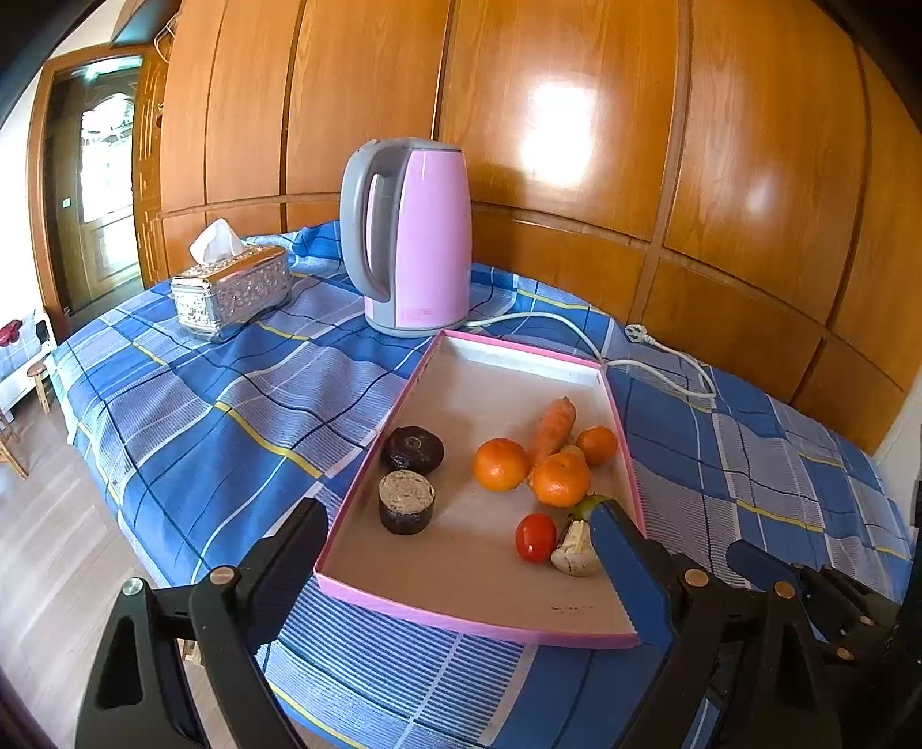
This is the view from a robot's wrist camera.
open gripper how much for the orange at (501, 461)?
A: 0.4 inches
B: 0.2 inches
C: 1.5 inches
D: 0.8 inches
C

